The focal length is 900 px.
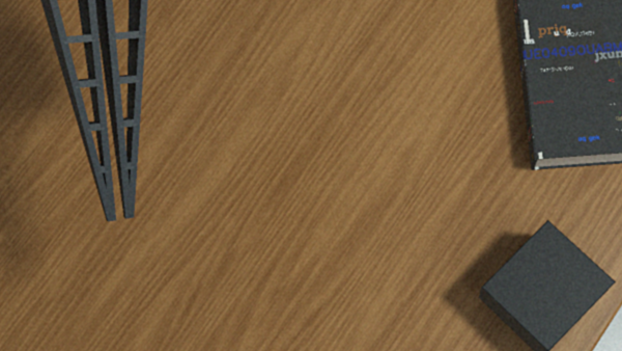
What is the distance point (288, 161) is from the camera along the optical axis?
0.688m

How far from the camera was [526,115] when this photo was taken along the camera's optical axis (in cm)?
66.5

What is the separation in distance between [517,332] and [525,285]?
5.1 cm

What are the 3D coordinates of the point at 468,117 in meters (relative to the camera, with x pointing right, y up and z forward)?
(0.119, 0.044, 0.676)

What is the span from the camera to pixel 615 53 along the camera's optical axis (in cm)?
64.0

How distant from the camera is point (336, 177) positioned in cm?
67.9

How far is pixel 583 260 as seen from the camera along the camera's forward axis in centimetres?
58.2

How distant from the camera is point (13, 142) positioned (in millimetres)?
726

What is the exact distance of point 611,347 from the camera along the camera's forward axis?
1348 mm

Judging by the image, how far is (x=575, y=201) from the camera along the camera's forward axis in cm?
64.8

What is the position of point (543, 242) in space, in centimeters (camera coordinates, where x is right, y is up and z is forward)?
(15.4, -4.4, 58.8)

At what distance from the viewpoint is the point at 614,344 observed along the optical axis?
134.8 cm

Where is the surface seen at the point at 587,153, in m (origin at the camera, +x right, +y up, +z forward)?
(0.195, 0.016, 0.625)
